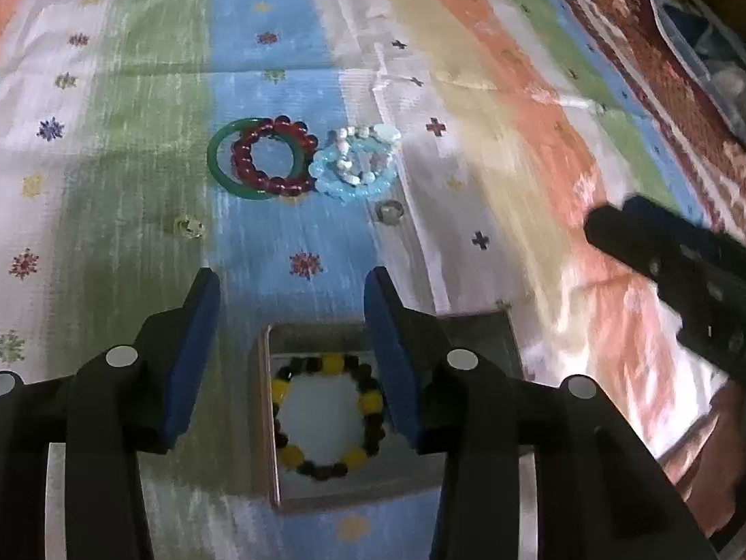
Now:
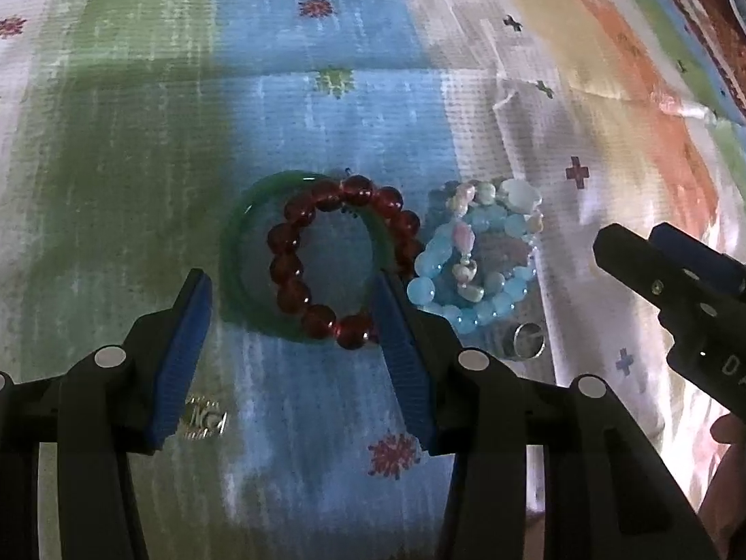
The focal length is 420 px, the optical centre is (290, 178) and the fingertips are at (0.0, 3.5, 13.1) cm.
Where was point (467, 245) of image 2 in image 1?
[345, 149]
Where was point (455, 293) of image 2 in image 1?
[338, 177]
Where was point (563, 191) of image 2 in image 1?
[423, 136]
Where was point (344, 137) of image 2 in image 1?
[278, 103]
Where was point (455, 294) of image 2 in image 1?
[338, 177]
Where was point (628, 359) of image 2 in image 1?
[484, 238]
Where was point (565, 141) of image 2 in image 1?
[427, 109]
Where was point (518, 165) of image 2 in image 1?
[388, 119]
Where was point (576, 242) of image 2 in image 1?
[436, 166]
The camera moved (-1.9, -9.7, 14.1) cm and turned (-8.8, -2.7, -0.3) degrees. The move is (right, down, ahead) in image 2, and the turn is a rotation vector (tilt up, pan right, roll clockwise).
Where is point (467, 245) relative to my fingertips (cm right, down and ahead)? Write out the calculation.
In image 1: (345, 149)
Lens distortion: small
With the camera's turn undone = (345, 149) rotated by (8.8, 2.7, 0.3) degrees = (367, 83)
Disparity in y = 83 - 245 = -162 px
Pixels from centre = 83 - 178 = -95 px
Depth = (focal length · move down - pixels from centre · move ahead) / disparity = (420 · (-9.7) - (-95) · 14.1) / (-162) = (-4074 - (-1339.5)) / (-162) = -2734.5 / (-162) = 16.9 cm
Right of the camera ≈ 7.7 cm
Down from the camera ≈ 2.9 cm
From the fingertips = (right, down, depth) - fingertips = (7.7, 2.9, 16.9) - (0.0, 3.5, 13.1) = (7.7, -0.6, 3.8) cm
Would the fingertips close on that exact spot? no
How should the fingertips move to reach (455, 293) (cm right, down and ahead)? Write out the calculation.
In image 1: (338, 177)
Lens distortion: large, but it mostly cancels out here
With the camera's turn undone = (338, 177) rotated by (8.8, 2.7, 0.3) degrees = (359, 112)
Disparity in y = 112 - 293 = -181 px
Pixels from centre = 112 - 178 = -66 px
Depth = (focal length · move down - pixels from centre · move ahead) / disparity = (420 · (-9.7) - (-66) · 14.1) / (-181) = (-4074 - (-930.6)) / (-181) = -3143.4 / (-181) = 17.4 cm
Right of the camera ≈ 7.4 cm
Down from the camera ≈ 5.2 cm
From the fingertips = (right, down, depth) - fingertips = (7.4, 5.2, 17.4) - (0.0, 3.5, 13.1) = (7.4, 1.7, 4.3) cm
Would the fingertips close on that exact spot? no
